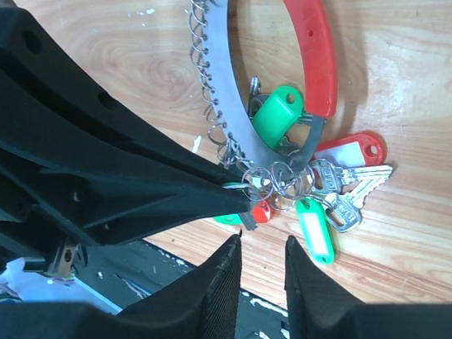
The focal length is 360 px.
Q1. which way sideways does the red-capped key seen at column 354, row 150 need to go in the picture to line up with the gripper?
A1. left

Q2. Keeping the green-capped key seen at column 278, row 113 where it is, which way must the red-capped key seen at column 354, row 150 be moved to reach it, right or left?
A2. left

